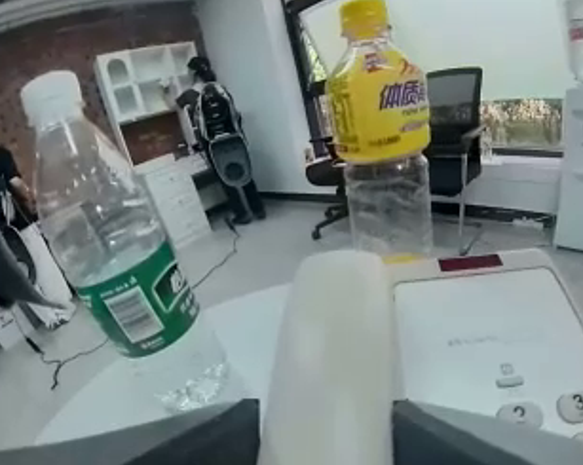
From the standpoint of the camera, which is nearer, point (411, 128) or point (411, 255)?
point (411, 128)

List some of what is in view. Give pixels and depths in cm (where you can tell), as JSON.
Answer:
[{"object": "handset", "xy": [325, 412]}, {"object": "keypad", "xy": [530, 376], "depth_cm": 9.1}]

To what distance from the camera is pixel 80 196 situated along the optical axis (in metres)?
0.140

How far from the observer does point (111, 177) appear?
0.149 meters

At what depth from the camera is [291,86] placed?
2.701 m

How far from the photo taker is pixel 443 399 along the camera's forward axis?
0.099 m

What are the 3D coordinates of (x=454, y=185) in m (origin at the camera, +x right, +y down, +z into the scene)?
(0.759, -0.238, 1.208)

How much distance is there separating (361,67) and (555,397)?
194mm

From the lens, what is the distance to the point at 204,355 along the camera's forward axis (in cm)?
18.8

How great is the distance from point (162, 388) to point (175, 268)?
86mm

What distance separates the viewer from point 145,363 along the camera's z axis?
0.541 feet

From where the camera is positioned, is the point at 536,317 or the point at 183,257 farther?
the point at 183,257

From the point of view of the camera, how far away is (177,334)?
0.170m

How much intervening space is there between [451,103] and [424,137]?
5.338 ft

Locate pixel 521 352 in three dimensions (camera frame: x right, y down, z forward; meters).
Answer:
(0.107, 0.055, 0.101)

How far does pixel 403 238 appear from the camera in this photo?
197mm

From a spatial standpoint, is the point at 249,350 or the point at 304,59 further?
the point at 304,59

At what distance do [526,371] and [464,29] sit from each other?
2362 mm
